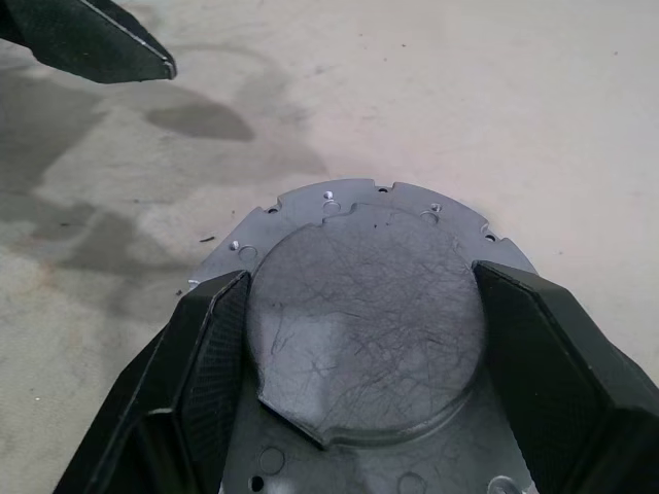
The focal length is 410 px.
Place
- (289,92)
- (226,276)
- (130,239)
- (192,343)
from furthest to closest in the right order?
(289,92) → (130,239) → (226,276) → (192,343)

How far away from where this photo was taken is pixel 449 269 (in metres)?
0.101

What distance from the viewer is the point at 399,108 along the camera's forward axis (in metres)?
0.203

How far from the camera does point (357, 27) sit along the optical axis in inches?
9.74

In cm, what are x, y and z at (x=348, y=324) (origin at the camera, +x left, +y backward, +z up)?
(-0.6, -9.3, -1.8)

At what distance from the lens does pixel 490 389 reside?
0.088 metres

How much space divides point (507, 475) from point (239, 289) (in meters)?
0.068

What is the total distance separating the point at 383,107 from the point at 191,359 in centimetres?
17.2

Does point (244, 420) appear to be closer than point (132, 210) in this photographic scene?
Yes

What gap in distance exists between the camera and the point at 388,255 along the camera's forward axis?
0.104 metres

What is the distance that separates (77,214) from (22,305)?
4.0 cm

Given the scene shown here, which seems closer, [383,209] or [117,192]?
[383,209]

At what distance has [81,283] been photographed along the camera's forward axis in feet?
0.465

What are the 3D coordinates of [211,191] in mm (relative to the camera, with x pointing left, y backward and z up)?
(47, -169, 23)

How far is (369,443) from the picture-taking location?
7.9 cm

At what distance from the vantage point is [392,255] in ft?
0.339

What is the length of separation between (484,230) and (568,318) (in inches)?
2.08

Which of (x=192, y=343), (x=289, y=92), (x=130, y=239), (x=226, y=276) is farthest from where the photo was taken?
(x=289, y=92)

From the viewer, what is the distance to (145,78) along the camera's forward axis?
0.398 feet

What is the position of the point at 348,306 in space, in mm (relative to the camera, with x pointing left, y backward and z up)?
(-6, -96, -14)

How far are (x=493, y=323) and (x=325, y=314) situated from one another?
1.49 inches

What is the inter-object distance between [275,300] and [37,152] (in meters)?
0.150

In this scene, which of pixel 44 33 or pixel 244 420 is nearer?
pixel 244 420
